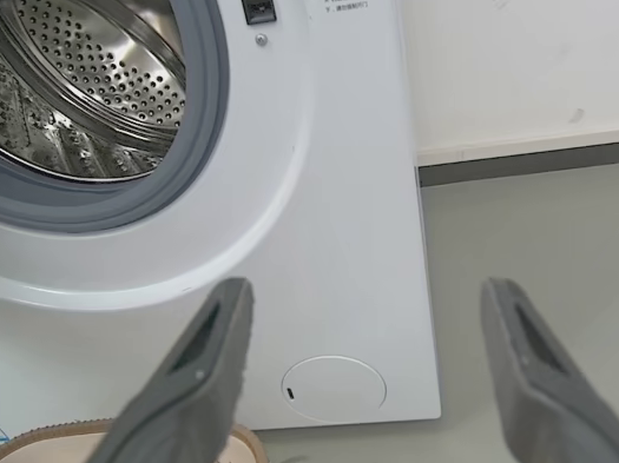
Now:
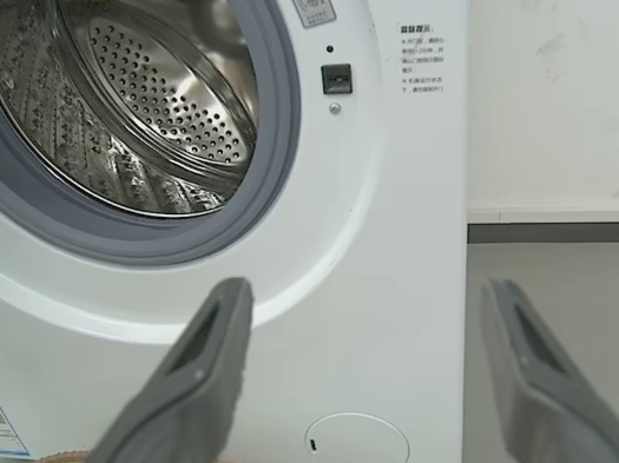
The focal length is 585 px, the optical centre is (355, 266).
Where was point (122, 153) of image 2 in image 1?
[66, 127]
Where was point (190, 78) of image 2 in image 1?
[128, 42]
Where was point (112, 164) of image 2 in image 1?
[57, 138]
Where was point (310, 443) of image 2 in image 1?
[287, 392]
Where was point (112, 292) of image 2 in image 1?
[65, 263]
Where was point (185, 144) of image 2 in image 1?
[131, 112]
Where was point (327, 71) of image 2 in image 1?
[247, 0]
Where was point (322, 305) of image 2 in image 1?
[278, 250]
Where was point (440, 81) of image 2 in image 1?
out of view
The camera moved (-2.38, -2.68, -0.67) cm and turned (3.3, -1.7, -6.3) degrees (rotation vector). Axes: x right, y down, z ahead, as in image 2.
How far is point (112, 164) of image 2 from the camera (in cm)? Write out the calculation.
In image 1: (57, 138)
Lens distortion: small
Corrected for the turn = (57, 138) rotated by (-3.3, 1.7, 6.3) degrees = (95, 144)
Disparity in y = 144 - 164 = -20 px
Pixels from centre = 144 - 266 = -122 px
Depth = (focal length * move down - pixels from centre * move ahead) / disparity = (585 * (-2.68) - (-122) * (-0.67)) / (-20) = (-1567.8 - 81.74) / (-20) = -1649.54 / (-20) = 82.5 cm
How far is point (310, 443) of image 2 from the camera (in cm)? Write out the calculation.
In image 1: (287, 392)
Lens distortion: small
Corrected for the turn = (287, 392) rotated by (-3.3, 1.7, 6.3) degrees = (288, 420)
Disparity in y = 420 - 443 = -23 px
Pixels from centre = 420 - 266 = 154 px
Depth = (focal length * move down - pixels from centre * move ahead) / disparity = (585 * (-2.68) - 154 * (-0.67)) / (-23) = (-1567.8 - (-103.18)) / (-23) = -1464.62 / (-23) = 63.7 cm
